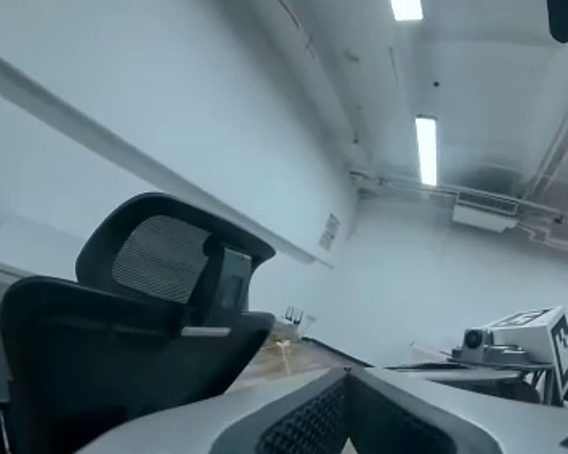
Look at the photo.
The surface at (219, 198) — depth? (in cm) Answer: 219.2 cm.
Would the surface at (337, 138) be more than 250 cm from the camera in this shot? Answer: Yes.
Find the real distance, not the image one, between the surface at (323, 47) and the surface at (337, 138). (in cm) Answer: 133.3 cm.
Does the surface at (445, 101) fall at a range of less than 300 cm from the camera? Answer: Yes.
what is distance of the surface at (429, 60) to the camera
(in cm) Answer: 178.0 cm.
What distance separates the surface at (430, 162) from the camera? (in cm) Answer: 229.8 cm.
